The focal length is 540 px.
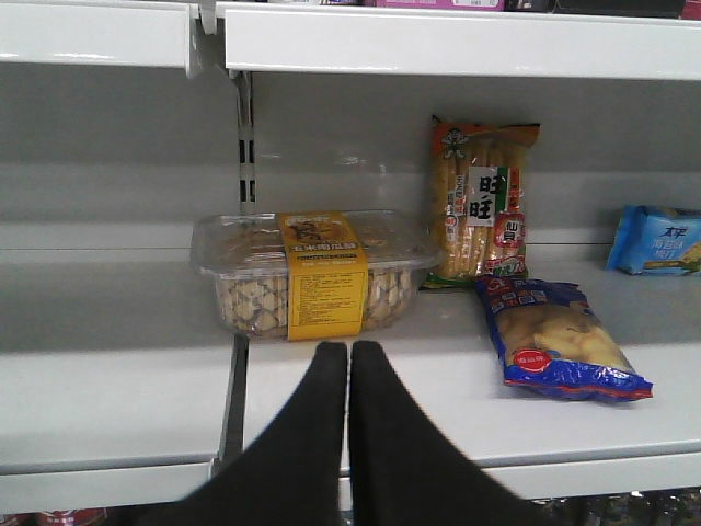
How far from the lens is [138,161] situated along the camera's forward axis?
64.7cm

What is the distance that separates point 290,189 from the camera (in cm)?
68.3

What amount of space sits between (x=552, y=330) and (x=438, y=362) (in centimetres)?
11.0

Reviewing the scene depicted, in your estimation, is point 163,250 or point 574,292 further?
point 163,250

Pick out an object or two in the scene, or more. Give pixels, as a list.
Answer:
- clear snack tray (312, 275)

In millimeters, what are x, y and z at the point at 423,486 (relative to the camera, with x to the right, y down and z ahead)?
(8, 29, 66)

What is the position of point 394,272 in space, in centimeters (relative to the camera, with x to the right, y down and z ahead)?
(4.0, 2.3, 52.4)

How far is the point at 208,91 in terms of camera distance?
24.58 inches

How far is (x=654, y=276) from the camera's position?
71.5cm

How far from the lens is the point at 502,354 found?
1.650ft

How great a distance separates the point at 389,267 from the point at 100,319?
1.015 ft

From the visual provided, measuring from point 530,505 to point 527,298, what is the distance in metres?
0.536

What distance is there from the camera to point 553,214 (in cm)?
75.0

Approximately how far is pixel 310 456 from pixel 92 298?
604 millimetres

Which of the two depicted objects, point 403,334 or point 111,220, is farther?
point 111,220

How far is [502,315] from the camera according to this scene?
0.557m

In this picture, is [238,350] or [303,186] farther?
[303,186]

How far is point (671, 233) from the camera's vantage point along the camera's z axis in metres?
0.681
